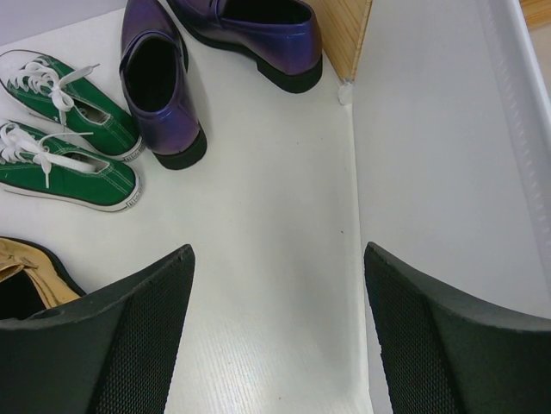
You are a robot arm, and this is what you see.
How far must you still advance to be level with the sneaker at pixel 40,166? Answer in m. 0.219 metres
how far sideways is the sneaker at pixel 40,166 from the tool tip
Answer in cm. 29.0 centimetres left
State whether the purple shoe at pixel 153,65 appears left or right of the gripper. Left
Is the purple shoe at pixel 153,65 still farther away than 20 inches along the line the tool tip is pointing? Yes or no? No
